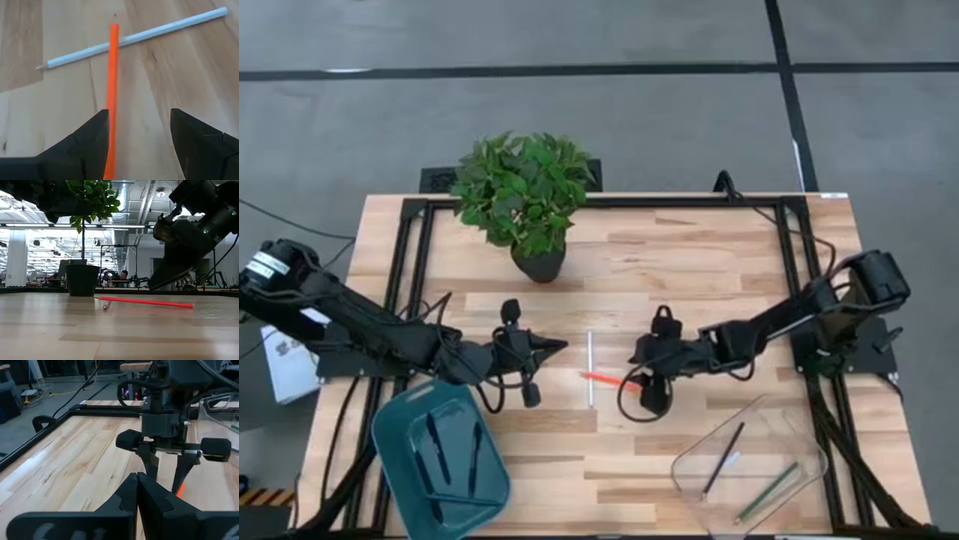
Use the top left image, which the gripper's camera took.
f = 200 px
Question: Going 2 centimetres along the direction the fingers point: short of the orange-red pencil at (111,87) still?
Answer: yes

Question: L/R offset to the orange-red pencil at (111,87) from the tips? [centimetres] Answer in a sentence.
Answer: The left-right offset of the orange-red pencil at (111,87) with respect to the end effector is 2 centimetres left.

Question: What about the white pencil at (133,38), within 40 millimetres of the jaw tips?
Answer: no

